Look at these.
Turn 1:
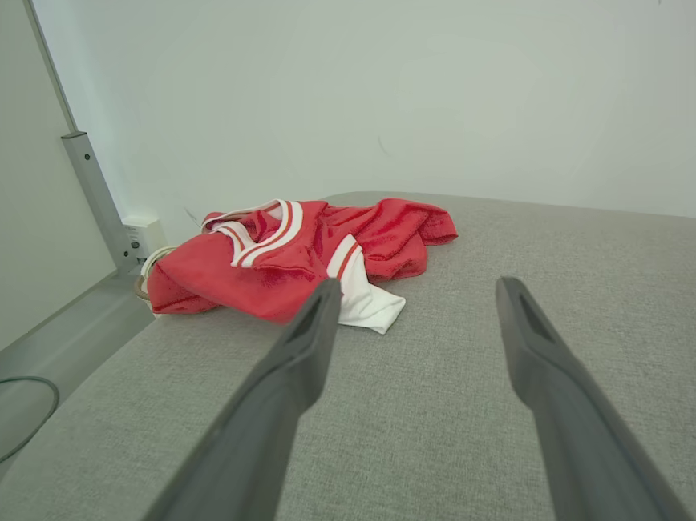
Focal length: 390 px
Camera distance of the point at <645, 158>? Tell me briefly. 51 centimetres or so.
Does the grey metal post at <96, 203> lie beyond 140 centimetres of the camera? No.
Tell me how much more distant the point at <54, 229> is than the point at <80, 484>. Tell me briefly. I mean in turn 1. About 57 centimetres further away.
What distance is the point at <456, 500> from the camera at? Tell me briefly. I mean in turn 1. Roughly 18 centimetres.
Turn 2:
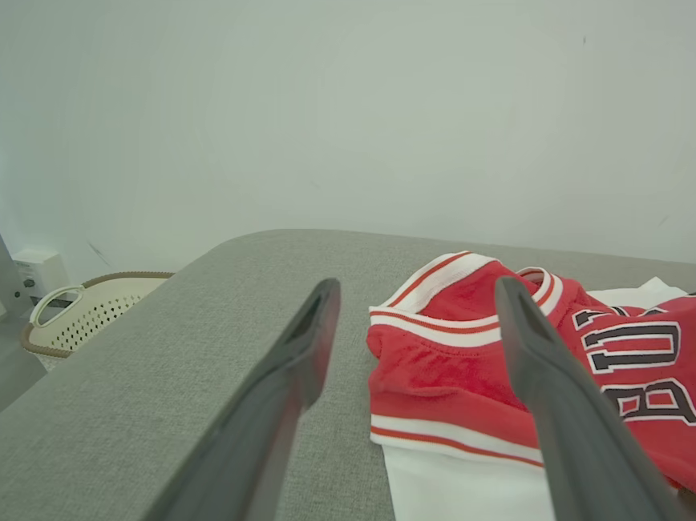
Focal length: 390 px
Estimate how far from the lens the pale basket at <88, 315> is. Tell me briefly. 79 centimetres.
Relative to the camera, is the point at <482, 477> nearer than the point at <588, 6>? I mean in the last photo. Yes.
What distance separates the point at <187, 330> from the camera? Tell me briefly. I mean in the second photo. It's roughly 33 centimetres from the lens.
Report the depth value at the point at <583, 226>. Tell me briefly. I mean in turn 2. 56 centimetres, roughly.
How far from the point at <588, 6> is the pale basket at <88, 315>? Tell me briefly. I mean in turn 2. Approximately 94 centimetres.
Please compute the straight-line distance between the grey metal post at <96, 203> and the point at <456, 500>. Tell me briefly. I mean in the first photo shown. Approximately 89 centimetres.
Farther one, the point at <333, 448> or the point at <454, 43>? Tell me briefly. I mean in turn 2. The point at <454, 43> is the more distant one.
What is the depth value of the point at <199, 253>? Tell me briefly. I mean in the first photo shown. 31 centimetres, roughly.
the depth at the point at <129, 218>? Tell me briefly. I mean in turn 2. It's about 77 centimetres away.
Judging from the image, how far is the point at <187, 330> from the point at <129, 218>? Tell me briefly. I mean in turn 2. Straight line: 53 centimetres.
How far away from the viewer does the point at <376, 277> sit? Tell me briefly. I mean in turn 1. Somewhere near 31 centimetres.
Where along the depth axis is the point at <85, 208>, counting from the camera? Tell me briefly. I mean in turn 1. The point at <85, 208> sits about 84 centimetres away.
